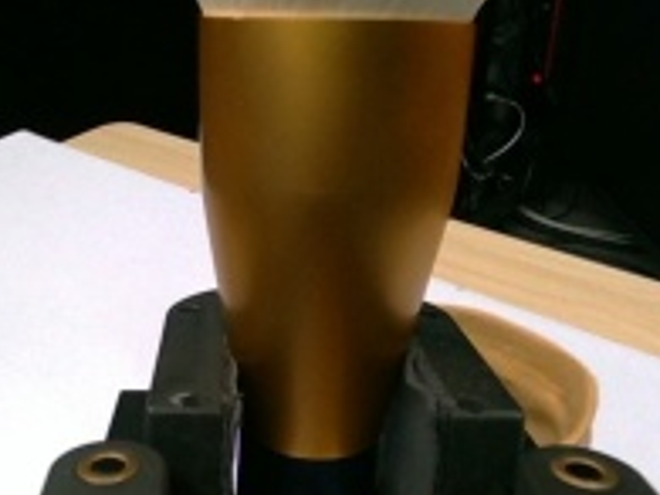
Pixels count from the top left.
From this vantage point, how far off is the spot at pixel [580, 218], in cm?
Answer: Roughly 174.8 cm.
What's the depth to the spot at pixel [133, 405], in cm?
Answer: Close to 8.6 cm.
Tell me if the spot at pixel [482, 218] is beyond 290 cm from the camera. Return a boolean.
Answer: false
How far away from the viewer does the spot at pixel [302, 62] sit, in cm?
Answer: Close to 6.5 cm.
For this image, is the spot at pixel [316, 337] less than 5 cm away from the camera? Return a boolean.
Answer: false
